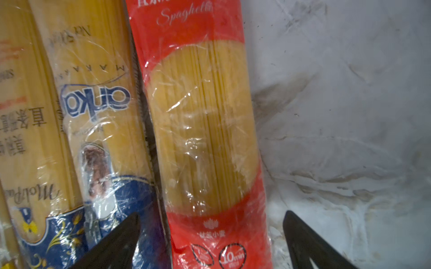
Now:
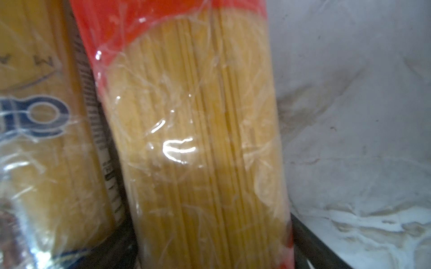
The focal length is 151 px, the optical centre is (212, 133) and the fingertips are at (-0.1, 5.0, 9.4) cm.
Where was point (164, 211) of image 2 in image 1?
[178, 159]
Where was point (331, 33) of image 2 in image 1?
[293, 48]
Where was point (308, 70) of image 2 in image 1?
[277, 74]
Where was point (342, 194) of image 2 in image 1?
[304, 163]
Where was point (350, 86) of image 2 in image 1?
[308, 85]
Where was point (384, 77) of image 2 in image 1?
[333, 79]
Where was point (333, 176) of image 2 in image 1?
[297, 150]
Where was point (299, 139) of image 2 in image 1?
[271, 122]
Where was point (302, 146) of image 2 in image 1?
[274, 127]
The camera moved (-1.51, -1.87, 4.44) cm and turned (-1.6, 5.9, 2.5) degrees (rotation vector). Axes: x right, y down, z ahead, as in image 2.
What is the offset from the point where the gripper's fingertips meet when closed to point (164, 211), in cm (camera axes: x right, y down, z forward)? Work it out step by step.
Match in image 1: (178, 159)
Lens distortion: small
Without the rotation = (178, 159) rotated by (1.6, -5.9, -2.5) degrees = (163, 157)
Disparity in y = 157 − 211 = -54 px
Pixels from centre = 157 − 133 = 24 px
Depth = (focal length × move down − pixels from centre × move ahead) ÷ disparity = (151 × (-1.87) − 24 × 4.44) ÷ (-54) = (-282.37 − 106.56) ÷ (-54) = -388.93 ÷ (-54) = 7.2 cm
Right of the camera ≈ -2.3 cm
Down from the camera ≈ 3.5 cm
From the fingertips = (right, down, depth) − fingertips = (-2.3, 3.5, 7.2) − (-0.1, 5.0, 9.4) = (-2.2, -1.5, -2.2) cm
Would the fingertips close on that exact spot? no
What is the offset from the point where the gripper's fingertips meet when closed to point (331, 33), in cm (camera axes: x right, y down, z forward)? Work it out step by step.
Match in image 1: (293, 48)
Lens distortion: small
Without the rotation = (293, 48) rotated by (1.6, -5.9, -2.5) degrees = (271, 43)
Disparity in x = 271 − 331 = -60 px
Pixels from centre = 271 − 212 = 59 px
Depth = (focal length × move right − pixels from centre × move ahead) ÷ disparity = (151 × (-1.51) − 59 × 4.44) ÷ (-60) = (-228.01 − 261.96) ÷ (-60) = -489.97 ÷ (-60) = 8.2 cm
Right of the camera ≈ 6.5 cm
Down from the camera ≈ -5.1 cm
From the fingertips = (right, down, depth) − fingertips = (6.5, -5.1, 8.2) − (-0.1, 5.0, 9.4) = (6.6, -10.1, -1.2) cm
Would the fingertips close on that exact spot? no
